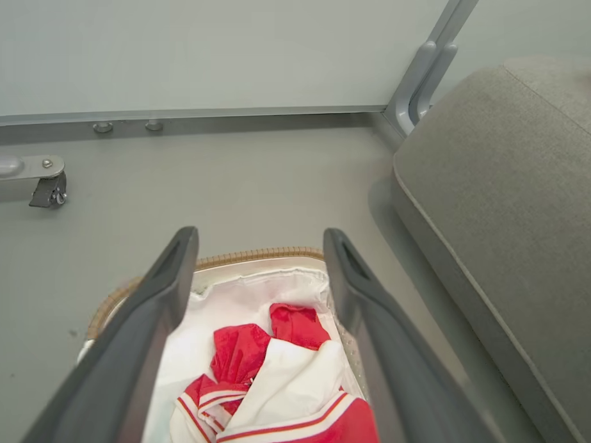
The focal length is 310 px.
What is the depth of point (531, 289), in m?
0.358
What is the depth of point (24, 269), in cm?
45.2
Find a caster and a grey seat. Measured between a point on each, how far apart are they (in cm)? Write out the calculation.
Caster: at (50, 191), depth ≈ 47.6 cm
Grey seat: at (547, 212), depth ≈ 33.6 cm
Offset across the image ≈ 64.3 cm
Depth offset = 47.6 − 33.6 = 14.0 cm
Total distance = √(offset across the image² + depth offset²) = √(64.3² + 14.0²) = 65.8 cm
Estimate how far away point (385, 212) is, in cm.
64.3
